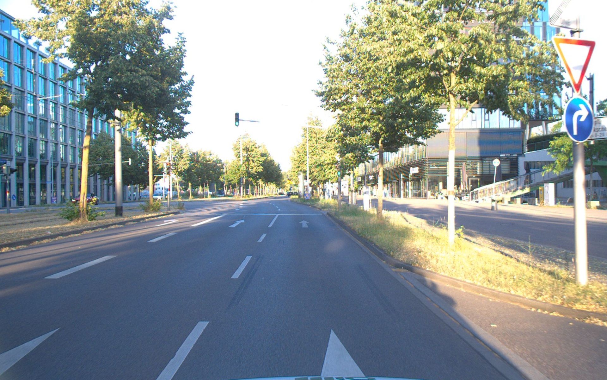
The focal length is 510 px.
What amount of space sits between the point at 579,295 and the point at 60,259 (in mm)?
9710

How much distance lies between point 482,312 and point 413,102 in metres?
7.06

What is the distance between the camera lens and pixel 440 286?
7989 mm

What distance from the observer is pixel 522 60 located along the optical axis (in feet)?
36.8

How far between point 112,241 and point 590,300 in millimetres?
12423

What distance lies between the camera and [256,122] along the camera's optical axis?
3444cm

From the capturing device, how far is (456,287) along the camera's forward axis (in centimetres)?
793

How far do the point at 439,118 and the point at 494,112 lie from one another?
26.5 ft

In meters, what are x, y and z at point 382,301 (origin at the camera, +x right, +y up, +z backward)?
(1.02, -1.50, -7.03)

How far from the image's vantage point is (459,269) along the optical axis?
8630 millimetres

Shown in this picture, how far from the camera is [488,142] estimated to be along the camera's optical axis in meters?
63.7

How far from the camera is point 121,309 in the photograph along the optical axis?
21.2 feet

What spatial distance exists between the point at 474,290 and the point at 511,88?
533 centimetres

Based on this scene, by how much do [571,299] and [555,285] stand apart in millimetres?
864

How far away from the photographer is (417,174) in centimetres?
6947

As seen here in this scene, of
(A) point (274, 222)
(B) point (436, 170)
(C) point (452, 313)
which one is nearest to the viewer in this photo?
(C) point (452, 313)

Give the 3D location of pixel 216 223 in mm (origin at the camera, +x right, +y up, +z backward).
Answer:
(-4048, -1515, -22343)

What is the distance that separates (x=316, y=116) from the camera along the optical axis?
66227mm

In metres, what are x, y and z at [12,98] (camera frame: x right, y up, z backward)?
(-17.41, 4.92, -30.00)

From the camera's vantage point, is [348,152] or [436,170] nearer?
[348,152]

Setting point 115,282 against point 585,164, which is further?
point 585,164

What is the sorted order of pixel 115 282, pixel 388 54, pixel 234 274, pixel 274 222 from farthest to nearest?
pixel 274 222, pixel 388 54, pixel 234 274, pixel 115 282

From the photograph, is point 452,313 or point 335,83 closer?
point 452,313
